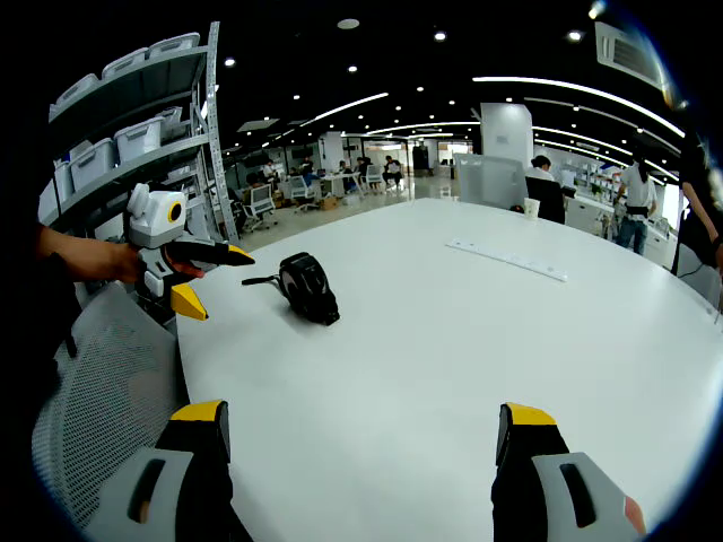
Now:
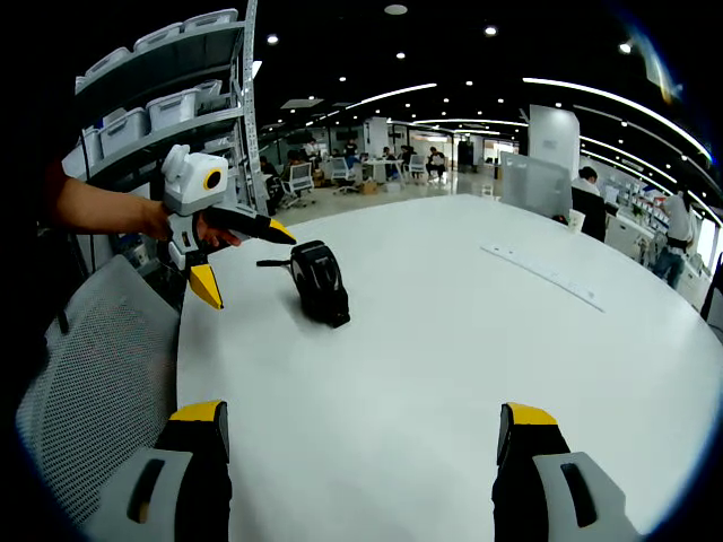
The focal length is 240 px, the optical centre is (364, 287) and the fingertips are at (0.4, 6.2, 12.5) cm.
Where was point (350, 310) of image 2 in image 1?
[339, 309]
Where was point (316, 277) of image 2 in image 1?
[307, 283]
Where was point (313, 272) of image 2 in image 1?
[304, 279]
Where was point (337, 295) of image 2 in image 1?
[326, 297]
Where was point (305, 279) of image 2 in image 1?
[297, 287]
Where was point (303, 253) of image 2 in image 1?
[293, 264]
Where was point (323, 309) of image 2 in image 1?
[315, 311]
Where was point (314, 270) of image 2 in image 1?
[305, 277]
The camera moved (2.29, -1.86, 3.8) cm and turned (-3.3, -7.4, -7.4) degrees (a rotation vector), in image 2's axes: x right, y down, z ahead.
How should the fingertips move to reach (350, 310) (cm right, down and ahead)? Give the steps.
Same point in image 1: (339, 309)
Lens distortion: small
Corrected for the turn = (339, 309) rotated by (3.3, 7.4, 7.4) degrees = (368, 294)
Shift in x = 368 − 350 = 18 px
Pixels from centre = 368 − 364 = 4 px
Depth = (focal length × move right − pixels from centre × move ahead) / shift = (240 × 2.29 − 4 × 3.8) / 18 = (549.6 − 15.2) / 18 = 534.4 / 18 = 29.7 cm
Right of the camera = (x − centre x) × depth / focal length = (350 − 364) × 29.7 / 240 = -1.7 cm
Down from the camera = (y − centre y) × depth / focal length = (310 − 287) × 29.7 / 240 = 2.8 cm
From the fingertips = (right, down, depth) − fingertips = (-1.7, 2.8, 29.7) − (0.4, 6.2, 12.5) = (-2.1, -3.4, 17.2) cm
Would closing now pinch that exact spot? no
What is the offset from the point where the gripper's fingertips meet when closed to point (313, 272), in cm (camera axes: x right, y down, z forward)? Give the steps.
Same point in image 1: (304, 279)
Lens distortion: small
Corrected for the turn = (304, 279) rotated by (3.3, 7.4, 7.4) degrees = (338, 260)
Shift in x = 338 − 313 = 25 px
Pixels from centre = 338 − 364 = -26 px
Depth = (focal length × move right − pixels from centre × move ahead) / shift = (240 × 2.29 − (-26) × 3.8) / 25 = (549.6 − (-98.8)) / 25 = 648.4 / 25 = 25.9 cm
Right of the camera ≈ -5.7 cm
Down from the camera ≈ -1.7 cm
From the fingertips = (right, down, depth) − fingertips = (-5.7, -1.7, 25.9) − (0.4, 6.2, 12.5) = (-6.1, -7.9, 13.4) cm
Would closing now pinch that exact spot? no
